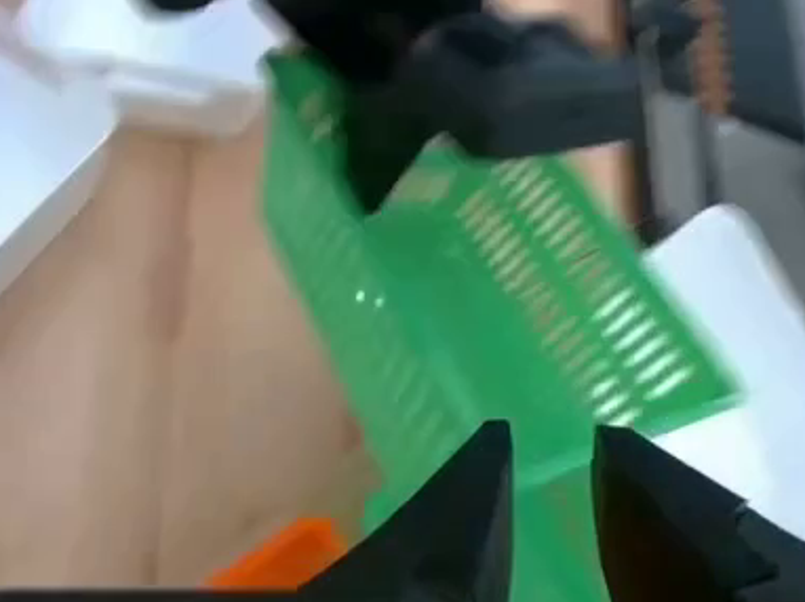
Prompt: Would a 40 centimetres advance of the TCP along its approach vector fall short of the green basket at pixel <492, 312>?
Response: no

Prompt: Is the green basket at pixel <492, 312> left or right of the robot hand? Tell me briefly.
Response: Going by the photo, left.

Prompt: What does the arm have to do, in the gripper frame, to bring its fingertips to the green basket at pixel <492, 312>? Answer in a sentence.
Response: The gripper should go 1.2 centimetres left, 4.1 centimetres down and 18.2 centimetres forward.

